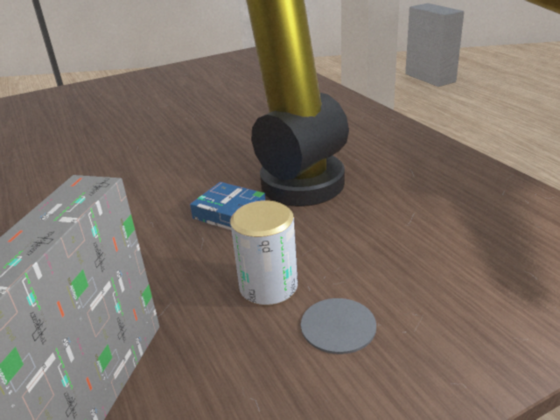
Query: Say which is more distant from the camera: the box at <222, 204> or the coaster at <339, 325>.
Result: the box
Query: Say which is more distant from the camera: pixel <227, 90> or the can at <265, 252>.
Result: pixel <227, 90>
Query: Say which is more distant from the camera: pixel <405, 111> or pixel <207, 164>.
Result: pixel <405, 111>
